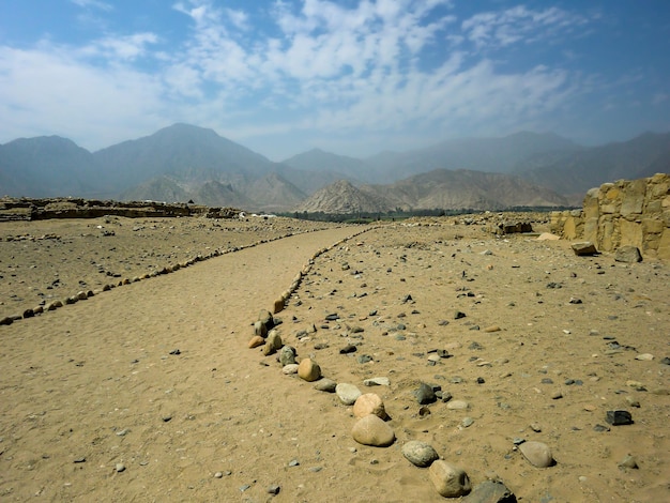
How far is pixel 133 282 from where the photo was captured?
11.0 m

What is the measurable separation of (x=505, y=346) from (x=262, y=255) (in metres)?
12.5

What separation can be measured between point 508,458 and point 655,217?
1063 centimetres

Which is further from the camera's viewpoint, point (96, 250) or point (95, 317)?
point (96, 250)

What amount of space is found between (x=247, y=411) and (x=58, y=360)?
3.56 metres

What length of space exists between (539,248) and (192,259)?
11977 mm

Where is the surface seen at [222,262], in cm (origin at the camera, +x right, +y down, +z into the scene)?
(-417, 41, 1416)

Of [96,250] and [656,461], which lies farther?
[96,250]

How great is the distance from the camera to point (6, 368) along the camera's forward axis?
5258mm

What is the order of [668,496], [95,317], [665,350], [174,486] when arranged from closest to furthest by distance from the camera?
[668,496] < [174,486] < [665,350] < [95,317]

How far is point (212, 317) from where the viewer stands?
7.45m

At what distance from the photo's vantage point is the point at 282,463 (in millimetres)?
2980

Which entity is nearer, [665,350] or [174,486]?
[174,486]

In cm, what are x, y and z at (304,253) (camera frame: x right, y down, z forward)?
(-128, 7, 1612)

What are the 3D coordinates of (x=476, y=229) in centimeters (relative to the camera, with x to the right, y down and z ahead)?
(833, -129, 2253)

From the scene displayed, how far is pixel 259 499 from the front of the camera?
2633 mm

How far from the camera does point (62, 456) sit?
3.32 meters

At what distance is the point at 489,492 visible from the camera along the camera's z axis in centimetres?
240

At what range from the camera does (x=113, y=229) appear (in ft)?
65.0

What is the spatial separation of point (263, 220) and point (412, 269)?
25670 mm

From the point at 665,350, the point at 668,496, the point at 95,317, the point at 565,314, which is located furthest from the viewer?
the point at 95,317

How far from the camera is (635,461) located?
254 centimetres

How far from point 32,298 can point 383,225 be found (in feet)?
88.0
